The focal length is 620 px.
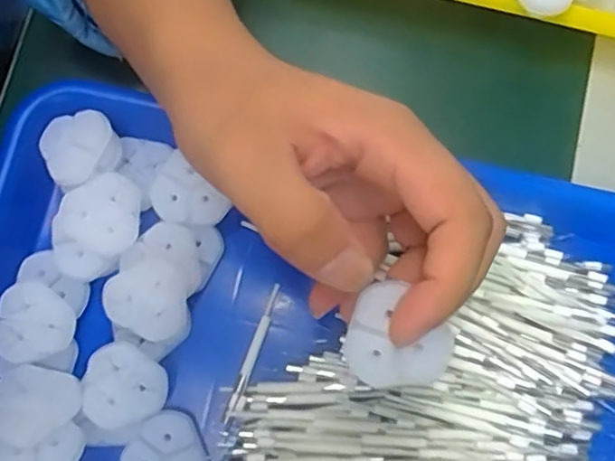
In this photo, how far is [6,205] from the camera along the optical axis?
308 millimetres

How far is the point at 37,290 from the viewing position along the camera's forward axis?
0.29 meters

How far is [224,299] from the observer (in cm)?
30.9

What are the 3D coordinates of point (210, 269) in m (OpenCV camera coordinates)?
(-0.047, 0.019, 0.301)

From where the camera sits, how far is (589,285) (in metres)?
0.29

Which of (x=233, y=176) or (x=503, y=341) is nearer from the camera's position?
(x=233, y=176)

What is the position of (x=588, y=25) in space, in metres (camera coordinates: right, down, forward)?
(0.139, -0.102, 0.308)

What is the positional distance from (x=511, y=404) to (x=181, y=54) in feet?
0.68

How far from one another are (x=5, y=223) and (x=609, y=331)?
11.53 inches

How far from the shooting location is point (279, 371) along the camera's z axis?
295mm

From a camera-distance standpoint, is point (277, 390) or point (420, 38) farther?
point (420, 38)

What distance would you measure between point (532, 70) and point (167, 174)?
202mm

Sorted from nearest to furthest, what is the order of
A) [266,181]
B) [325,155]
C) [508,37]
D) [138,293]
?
[266,181], [325,155], [138,293], [508,37]

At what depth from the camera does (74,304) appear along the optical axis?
0.960 feet

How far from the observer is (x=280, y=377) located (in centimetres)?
29.5

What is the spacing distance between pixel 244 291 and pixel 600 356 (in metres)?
0.17

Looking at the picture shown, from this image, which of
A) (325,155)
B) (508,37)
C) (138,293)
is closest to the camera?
(325,155)

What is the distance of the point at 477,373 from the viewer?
282 millimetres

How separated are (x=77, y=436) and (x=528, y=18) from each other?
0.30 metres

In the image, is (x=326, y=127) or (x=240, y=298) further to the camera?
(x=240, y=298)

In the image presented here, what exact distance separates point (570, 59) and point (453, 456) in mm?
210

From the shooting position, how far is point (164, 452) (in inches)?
11.21

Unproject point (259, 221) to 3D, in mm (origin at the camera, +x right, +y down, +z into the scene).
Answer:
(-15, -3, 190)
